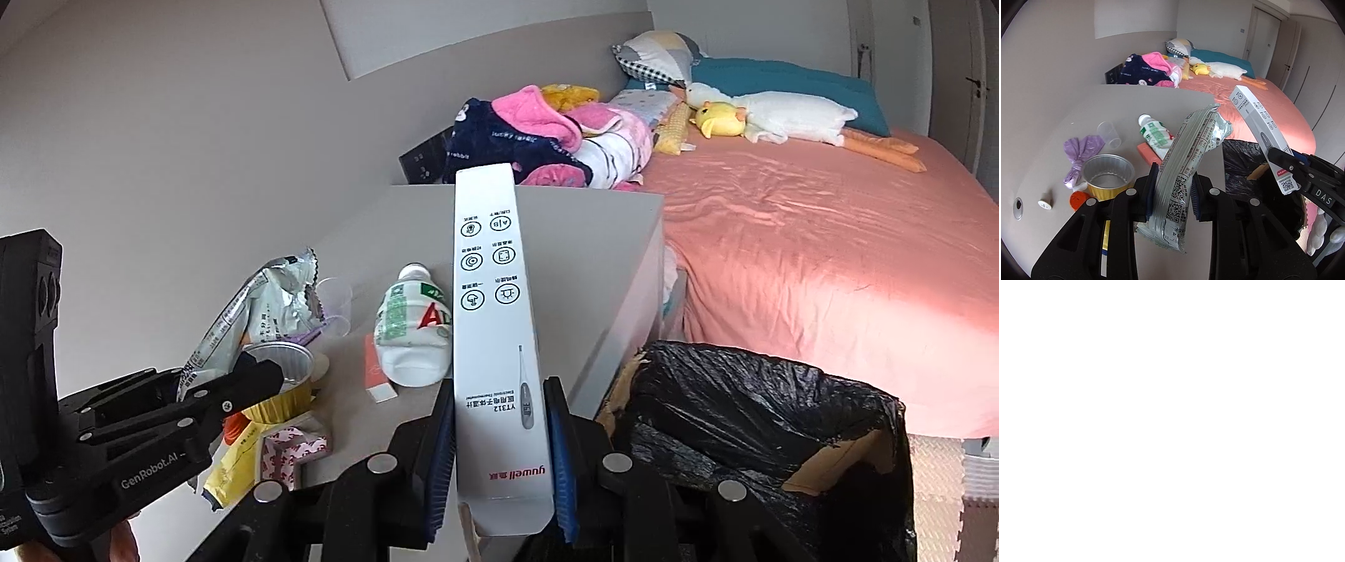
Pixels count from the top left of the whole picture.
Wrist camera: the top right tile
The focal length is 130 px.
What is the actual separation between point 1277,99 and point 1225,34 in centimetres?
198.9

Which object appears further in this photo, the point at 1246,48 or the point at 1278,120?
the point at 1246,48

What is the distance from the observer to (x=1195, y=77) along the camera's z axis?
4.366ft

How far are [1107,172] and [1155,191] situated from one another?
0.168 meters

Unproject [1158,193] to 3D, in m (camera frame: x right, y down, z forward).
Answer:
(-0.010, 0.036, 0.079)

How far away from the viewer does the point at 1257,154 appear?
1.434 feet

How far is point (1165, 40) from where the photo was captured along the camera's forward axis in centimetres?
145.3

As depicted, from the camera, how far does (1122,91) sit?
45.5 centimetres

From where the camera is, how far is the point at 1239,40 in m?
2.105

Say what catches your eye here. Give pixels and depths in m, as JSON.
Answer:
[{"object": "orange cap", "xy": [1077, 199], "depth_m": 0.154}, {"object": "foil cup", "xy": [1108, 175], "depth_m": 0.207}, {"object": "black bag", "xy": [1244, 168], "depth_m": 0.503}, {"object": "pink block", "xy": [1147, 153], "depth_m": 0.250}, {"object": "silver snack wrapper", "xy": [1184, 164], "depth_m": 0.083}, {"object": "purple bag", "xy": [1081, 155], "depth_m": 0.233}]

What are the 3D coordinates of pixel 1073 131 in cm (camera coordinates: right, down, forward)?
(-28.3, -1.5, 29.6)

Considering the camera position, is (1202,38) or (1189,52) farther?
(1202,38)

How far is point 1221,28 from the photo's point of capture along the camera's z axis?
201.4 centimetres

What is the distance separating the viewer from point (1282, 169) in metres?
0.121

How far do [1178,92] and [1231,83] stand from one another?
117.9cm

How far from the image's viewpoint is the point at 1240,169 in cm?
51.2

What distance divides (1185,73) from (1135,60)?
2.745ft

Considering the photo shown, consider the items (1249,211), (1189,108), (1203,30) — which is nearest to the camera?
(1249,211)
